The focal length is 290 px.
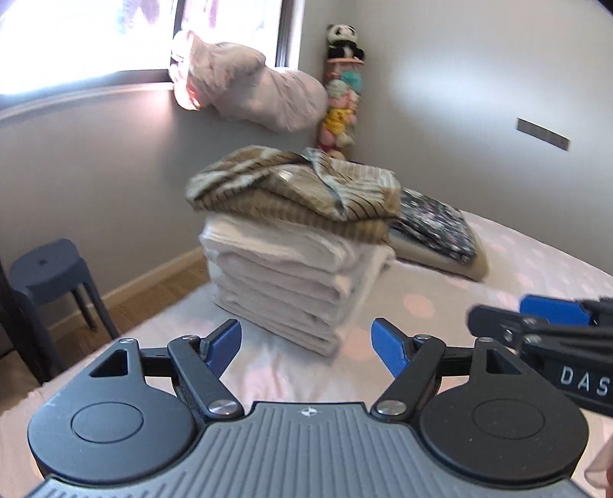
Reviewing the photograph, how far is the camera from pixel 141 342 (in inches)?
16.12

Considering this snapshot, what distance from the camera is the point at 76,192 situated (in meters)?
0.779

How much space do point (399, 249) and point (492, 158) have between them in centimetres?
152.6

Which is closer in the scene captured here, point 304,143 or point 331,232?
point 331,232

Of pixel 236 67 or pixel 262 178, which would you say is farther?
pixel 236 67

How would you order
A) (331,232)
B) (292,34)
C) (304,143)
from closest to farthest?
(331,232) → (292,34) → (304,143)

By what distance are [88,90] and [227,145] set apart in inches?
31.16

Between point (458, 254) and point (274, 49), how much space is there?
1727 millimetres

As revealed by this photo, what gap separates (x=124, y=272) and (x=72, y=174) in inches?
19.77

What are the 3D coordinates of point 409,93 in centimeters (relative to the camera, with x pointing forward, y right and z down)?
(172.2, 73.3, -115.8)

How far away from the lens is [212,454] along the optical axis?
44 millimetres

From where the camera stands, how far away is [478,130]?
157.3 cm

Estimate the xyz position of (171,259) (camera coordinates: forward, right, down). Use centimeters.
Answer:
(129.2, -66.6, 1.8)

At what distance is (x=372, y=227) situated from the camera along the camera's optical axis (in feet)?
1.118

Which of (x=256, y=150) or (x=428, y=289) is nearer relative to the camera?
(x=256, y=150)

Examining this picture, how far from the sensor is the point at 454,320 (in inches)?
20.43

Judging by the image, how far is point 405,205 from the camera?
776 millimetres

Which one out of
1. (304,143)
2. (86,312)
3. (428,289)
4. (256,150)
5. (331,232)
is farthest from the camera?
(304,143)

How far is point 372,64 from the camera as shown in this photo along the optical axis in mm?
1754

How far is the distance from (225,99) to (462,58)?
1.620 metres

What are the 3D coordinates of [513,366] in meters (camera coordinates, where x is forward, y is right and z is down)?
(0.067, 0.064, 0.034)

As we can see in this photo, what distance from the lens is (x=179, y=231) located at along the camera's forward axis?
129.0cm

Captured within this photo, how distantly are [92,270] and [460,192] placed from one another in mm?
2213
